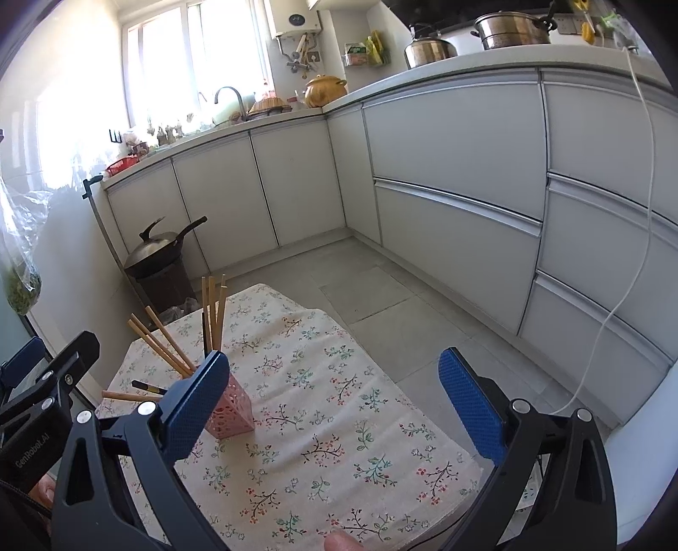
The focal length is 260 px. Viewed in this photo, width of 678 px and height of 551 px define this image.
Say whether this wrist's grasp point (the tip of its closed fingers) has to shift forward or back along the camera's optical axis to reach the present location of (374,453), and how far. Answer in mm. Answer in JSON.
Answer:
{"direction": "forward", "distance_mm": 148}

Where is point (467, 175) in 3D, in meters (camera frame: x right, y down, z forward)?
(0.337, -0.268, 0.568)

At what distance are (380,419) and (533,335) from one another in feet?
1.61

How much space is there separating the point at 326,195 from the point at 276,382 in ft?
3.80

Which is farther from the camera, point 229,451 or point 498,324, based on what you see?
point 498,324

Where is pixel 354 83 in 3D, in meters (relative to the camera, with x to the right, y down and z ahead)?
(0.124, -1.252, 1.316)

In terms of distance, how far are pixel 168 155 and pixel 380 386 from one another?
128.3 cm

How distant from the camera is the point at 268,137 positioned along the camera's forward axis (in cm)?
112.2

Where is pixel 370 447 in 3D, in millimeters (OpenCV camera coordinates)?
(46, 217, 287)

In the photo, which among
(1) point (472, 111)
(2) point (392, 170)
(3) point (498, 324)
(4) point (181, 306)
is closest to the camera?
(1) point (472, 111)

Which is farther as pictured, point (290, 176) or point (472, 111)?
point (290, 176)

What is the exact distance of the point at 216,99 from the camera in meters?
1.14

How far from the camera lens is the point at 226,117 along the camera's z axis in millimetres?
1295

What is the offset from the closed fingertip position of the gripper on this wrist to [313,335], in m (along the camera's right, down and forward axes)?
(-0.042, 0.070, 0.366)

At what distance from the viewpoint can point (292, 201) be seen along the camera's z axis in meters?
1.32

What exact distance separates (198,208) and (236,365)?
983 millimetres

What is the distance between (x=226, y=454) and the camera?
0.973ft

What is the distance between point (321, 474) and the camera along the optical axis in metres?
0.26

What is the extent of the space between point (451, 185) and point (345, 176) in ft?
2.41

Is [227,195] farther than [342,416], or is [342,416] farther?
[227,195]

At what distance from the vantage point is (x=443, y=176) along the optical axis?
25.65 inches

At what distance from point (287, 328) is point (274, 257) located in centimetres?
95.6

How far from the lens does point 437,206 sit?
0.73 m

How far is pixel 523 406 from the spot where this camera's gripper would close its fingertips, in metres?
0.09

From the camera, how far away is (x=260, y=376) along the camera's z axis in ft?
1.40

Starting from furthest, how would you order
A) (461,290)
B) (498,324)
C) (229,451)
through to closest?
1. (461,290)
2. (498,324)
3. (229,451)

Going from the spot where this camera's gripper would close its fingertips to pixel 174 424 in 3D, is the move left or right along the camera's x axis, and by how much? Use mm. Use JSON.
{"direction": "left", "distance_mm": 50}
